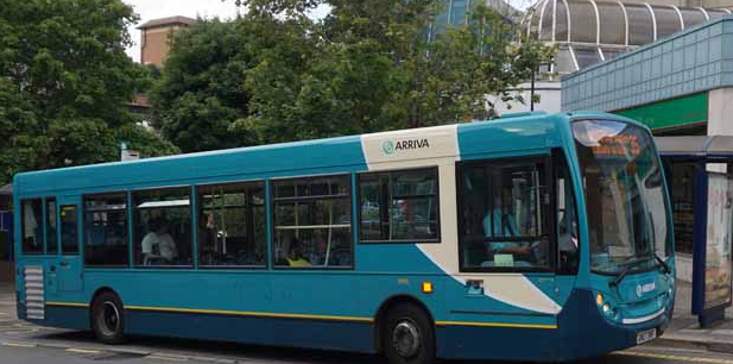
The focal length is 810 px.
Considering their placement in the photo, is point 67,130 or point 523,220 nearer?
point 523,220

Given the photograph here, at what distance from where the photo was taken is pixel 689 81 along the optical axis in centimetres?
1658

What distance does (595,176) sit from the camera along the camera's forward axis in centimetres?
825

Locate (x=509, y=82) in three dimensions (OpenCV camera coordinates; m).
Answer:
(3.09, -2.15, 17.53)

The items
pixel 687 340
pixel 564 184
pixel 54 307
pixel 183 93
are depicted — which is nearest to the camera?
pixel 564 184

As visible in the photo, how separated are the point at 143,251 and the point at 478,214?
5896mm

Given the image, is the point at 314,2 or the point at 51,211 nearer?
the point at 51,211

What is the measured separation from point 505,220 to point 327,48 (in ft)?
29.8

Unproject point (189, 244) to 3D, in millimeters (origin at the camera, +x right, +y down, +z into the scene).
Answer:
(-2538, 895, 11585)

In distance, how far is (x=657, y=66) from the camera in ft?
59.0

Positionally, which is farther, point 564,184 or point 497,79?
point 497,79

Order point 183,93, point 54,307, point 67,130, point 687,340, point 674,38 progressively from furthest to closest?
point 183,93 > point 67,130 > point 674,38 > point 54,307 > point 687,340

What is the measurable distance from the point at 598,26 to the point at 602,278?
82.9 ft

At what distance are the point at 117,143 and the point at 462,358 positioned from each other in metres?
18.4

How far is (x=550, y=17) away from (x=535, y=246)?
81.4 feet

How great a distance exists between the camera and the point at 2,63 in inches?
909

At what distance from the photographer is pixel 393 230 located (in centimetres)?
932

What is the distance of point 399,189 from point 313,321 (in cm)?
207

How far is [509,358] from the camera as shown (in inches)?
328

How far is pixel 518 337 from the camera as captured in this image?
827 cm

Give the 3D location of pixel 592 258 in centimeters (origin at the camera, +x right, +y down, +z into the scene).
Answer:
(222, 76, 796)

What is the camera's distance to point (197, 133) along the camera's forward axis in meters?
33.7

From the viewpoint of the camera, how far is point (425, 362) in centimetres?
901
